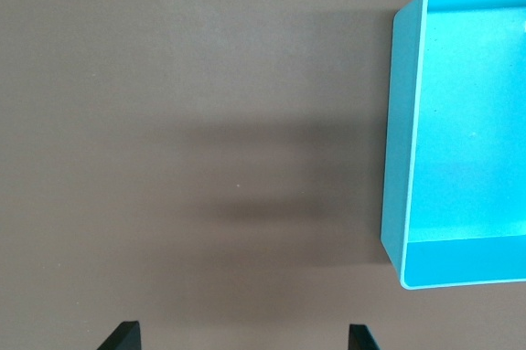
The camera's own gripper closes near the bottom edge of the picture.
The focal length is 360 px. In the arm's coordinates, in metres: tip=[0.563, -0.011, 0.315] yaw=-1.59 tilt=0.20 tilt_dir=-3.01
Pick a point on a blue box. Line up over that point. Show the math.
Blue box: at (473, 198)
Going straight down, the gripper lands at: (252, 175)
Offset right in the image ≈ 0.304 m
Offset up in the image ≈ -0.040 m
Image right, in the arm's axes = (cos(yaw), sin(yaw)) = (cos(-1.59), sin(-1.59)) = (-0.019, -1.000)
Image up, in the arm's axes = (-sin(yaw), cos(yaw)) = (1.000, -0.019)
Move = offset right · image right + offset up · image up = 0.304 · (-0.019, -1.000) + (-0.040) · (1.000, -0.019) = (-0.046, -0.303) m
Target = tip + move = (0.563, -0.011) + (-0.046, -0.303) = (0.517, -0.314) m
Distance to move = √((-0.046)² + (-0.303)²) = 0.306 m
Already lined up (within 0.02 m)? 0.306 ≥ 0.02, so no
